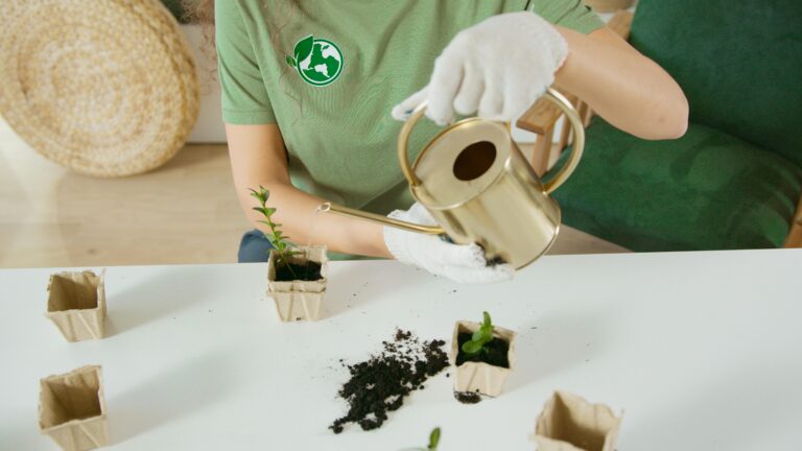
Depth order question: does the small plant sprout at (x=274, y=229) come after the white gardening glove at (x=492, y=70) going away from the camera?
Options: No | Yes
Yes
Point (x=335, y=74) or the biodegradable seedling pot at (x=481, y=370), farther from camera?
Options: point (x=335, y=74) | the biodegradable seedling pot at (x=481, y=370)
point (x=335, y=74)
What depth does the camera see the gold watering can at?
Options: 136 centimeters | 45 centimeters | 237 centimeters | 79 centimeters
79 centimeters
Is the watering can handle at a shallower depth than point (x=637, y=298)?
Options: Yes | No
Yes
